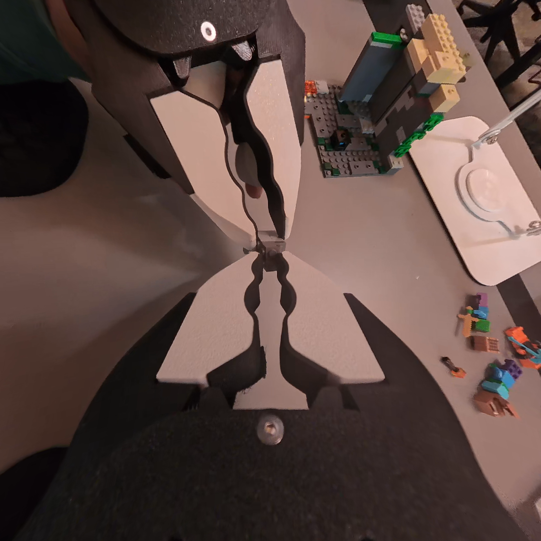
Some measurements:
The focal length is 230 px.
Q: Tell me if the partly built lego model at [377, 117] is beyond 100 mm from the camera.
A: yes
Q: What distance separates the white board at [483, 199] from the camera? Reply in plain English.
A: Estimated at 292 mm.
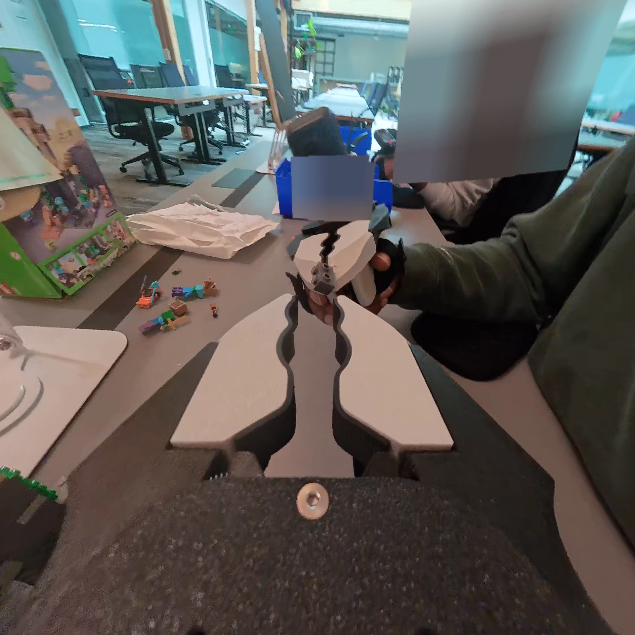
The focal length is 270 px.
Q: Tell me if the grey table at [240, 309] is beyond 800 mm from the camera.
A: no
Q: What distance separates pixel [10, 108] from the camera? Reply in plain English.
A: Estimated at 314 mm.
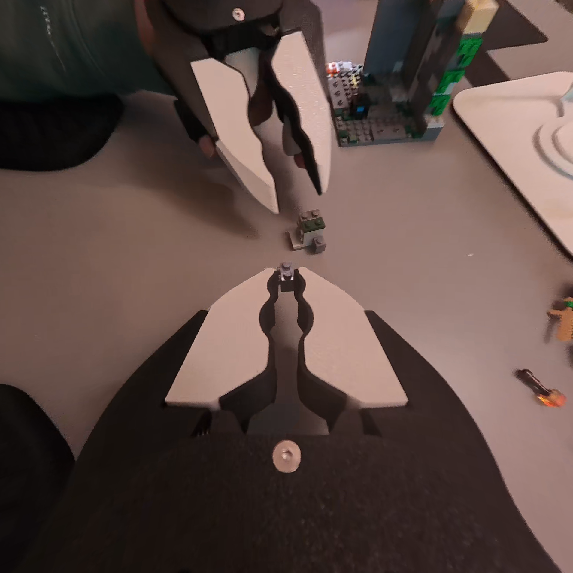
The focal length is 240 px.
Q: Tell me if the white tray at [513, 139] is beyond 500 mm from the camera.
A: no
Q: What distance separates pixel [151, 151] from the camera? Reply in plain English.
A: Estimated at 243 mm.
